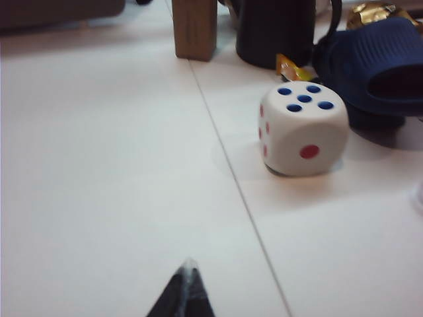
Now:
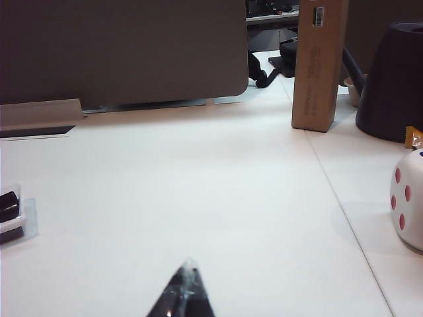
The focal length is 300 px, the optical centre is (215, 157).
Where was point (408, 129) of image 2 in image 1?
[277, 56]
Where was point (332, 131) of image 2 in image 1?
[215, 59]
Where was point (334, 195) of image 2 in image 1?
[215, 130]
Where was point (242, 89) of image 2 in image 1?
[121, 7]
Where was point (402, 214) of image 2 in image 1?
[265, 145]
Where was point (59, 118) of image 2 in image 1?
out of view
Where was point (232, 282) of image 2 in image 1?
[123, 230]
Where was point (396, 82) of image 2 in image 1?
[268, 9]
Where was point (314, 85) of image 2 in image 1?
[193, 11]
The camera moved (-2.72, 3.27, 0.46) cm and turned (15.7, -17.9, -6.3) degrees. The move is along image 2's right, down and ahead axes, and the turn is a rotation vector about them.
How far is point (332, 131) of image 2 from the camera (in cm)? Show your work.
Match in image 1: (215, 59)
Lens distortion: small
Corrected for the turn = (215, 59) rotated by (-15.7, 17.9, 6.3) degrees = (316, 148)
Shift in y = 148 - 131 = 17 px
Pixels from centre = 148 - 157 = -9 px
Depth = (focal length · move down - pixels from centre · move ahead) / shift = (300 · 3.27 - (-9) · 0.46) / 17 = (981 - (-4.14)) / 17 = 985.14 / 17 = 57.9 cm
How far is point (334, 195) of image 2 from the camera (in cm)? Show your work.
Match in image 1: (215, 130)
Lens distortion: small
Corrected for the turn = (215, 130) rotated by (-15.7, 17.9, 6.3) degrees = (311, 220)
Shift in y = 220 - 195 = 25 px
Pixels from centre = 220 - 157 = 63 px
Depth = (focal length · move down - pixels from centre · move ahead) / shift = (300 · 3.27 - 63 · 0.46) / 25 = (981 - 28.98) / 25 = 952.02 / 25 = 38.1 cm
